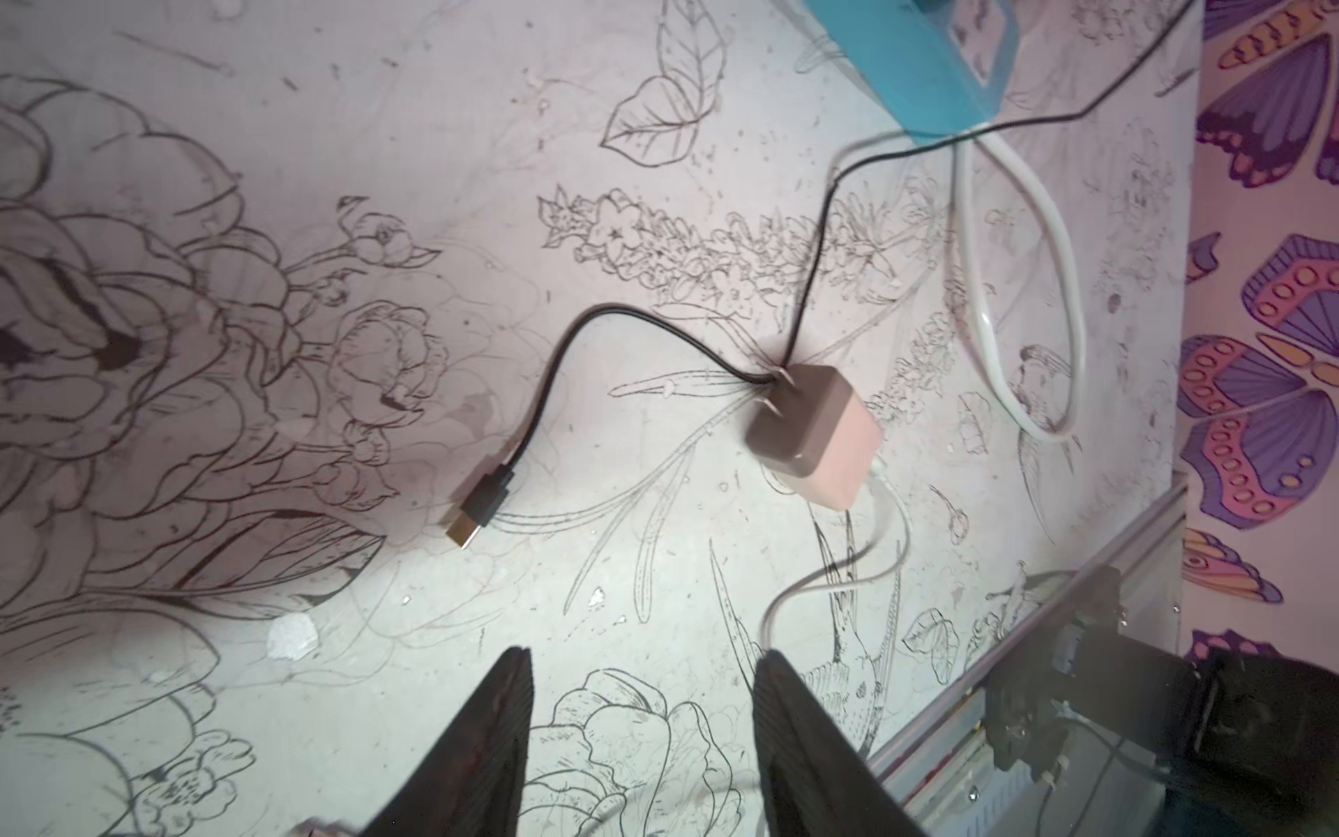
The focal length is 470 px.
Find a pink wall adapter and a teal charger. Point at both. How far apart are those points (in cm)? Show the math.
Pink wall adapter: at (816, 437), depth: about 17.7 cm
Teal charger: at (932, 54), depth: about 18.8 cm
Difference in the image plane: about 15.2 cm
Depth difference = 18.8 - 17.7 = 1.1 cm
Straight-line distance = sqrt(difference in the image plane^2 + depth difference^2) = sqrt(15.2^2 + 1.1^2) = 15.2 cm
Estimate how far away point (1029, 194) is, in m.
0.279
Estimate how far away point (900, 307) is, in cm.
23.8
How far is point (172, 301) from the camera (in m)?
0.107
